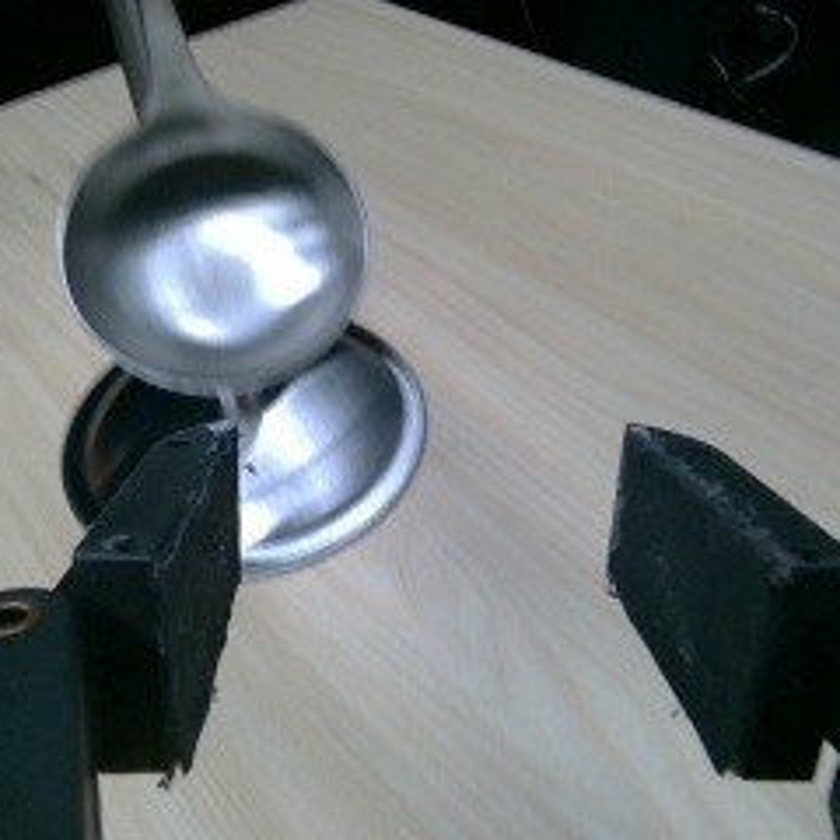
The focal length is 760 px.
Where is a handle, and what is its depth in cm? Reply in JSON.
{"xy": [166, 78], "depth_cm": 20.3}
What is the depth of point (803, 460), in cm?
28.6
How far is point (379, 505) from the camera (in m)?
0.28
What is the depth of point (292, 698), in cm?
23.7
